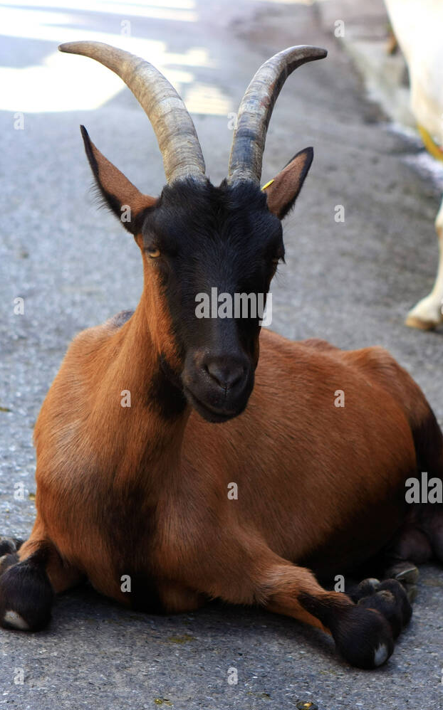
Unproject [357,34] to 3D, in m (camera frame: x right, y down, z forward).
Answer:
(2.01, -4.72, 17.19)

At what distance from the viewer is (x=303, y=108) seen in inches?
518

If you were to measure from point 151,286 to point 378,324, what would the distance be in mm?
4431

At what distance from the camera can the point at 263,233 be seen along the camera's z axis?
3305 millimetres

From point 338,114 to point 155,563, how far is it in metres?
10.5

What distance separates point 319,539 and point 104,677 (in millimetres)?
1063

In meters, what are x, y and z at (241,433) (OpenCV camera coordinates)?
(0.07, 0.27, 4.05)

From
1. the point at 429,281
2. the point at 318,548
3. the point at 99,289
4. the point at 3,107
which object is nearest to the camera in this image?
the point at 318,548

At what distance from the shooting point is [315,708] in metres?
3.48

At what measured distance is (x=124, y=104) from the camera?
11.5m

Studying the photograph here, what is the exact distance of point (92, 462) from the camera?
144 inches

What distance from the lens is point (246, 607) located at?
3.95 meters

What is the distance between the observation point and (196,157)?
3.47 metres

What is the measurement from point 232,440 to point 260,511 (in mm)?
259

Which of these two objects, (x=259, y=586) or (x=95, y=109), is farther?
(x=95, y=109)

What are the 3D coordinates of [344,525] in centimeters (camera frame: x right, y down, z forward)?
(45, 62, 430)

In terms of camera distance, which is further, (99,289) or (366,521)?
(99,289)

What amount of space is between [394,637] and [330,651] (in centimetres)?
25

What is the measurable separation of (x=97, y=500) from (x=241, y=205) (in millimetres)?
1024

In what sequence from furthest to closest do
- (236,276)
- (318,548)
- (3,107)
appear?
(3,107) → (318,548) → (236,276)

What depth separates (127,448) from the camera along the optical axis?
3581 mm

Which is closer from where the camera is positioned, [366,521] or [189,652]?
[189,652]

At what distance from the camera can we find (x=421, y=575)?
4.64 m
